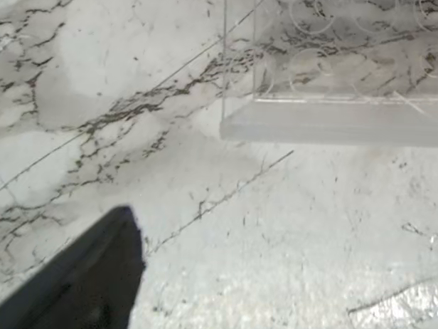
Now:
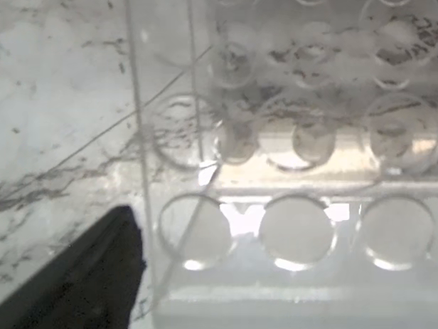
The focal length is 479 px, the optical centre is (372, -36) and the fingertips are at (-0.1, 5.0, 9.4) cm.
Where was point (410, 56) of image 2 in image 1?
[395, 3]
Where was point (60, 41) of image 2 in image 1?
out of view
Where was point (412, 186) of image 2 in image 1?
[398, 99]
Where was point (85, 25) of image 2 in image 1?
out of view
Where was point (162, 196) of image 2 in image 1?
[224, 106]
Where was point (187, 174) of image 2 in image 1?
[242, 91]
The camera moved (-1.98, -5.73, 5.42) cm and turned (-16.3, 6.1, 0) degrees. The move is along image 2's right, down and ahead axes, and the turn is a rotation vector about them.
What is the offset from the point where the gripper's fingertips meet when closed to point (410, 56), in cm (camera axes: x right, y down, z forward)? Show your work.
Same point in image 1: (395, 3)
Lens distortion: small
With the camera's turn undone = (395, 3) rotated by (16.3, -6.1, 0) degrees = (344, -135)
Shift in y = -135 - 56 = -191 px
Pixels from centre = -135 - (-36) = -99 px
Depth = (focal length * move down - pixels from centre * move ahead) / shift = (479 * (-5.73) - (-99) * 5.42) / (-191) = (-2744.67 - (-536.58)) / (-191) = -2208.09 / (-191) = 11.6 cm
Right of the camera = (x - centre x) * depth / focal length = (410 - 372) * 11.6 / 479 = 0.9 cm
Down from the camera = (y - centre y) * depth / focal length = (56 - (-36)) * 11.6 / 479 = 2.2 cm
From the fingertips = (right, down, depth) - fingertips = (0.9, 2.2, 11.6) - (-0.1, 5.0, 9.4) = (1.0, -2.8, 2.2) cm
Between the fingers? no
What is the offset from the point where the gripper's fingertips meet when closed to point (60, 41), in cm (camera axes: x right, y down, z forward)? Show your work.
Same point in image 1: out of view, so can't triangulate
Depth ≈ 11.6 cm
Right of the camera = (x - centre x) * depth / focal length = (60 - 372) * 11.6 / 479 = -7.6 cm
Down from the camera = (y - centre y) * depth / focal length = (41 - (-36)) * 11.6 / 479 = 1.9 cm
From the fingertips = (right, down, depth) - fingertips = (-7.6, 1.9, 11.6) - (-0.1, 5.0, 9.4) = (-7.5, -3.1, 2.2) cm
Between the fingers? no
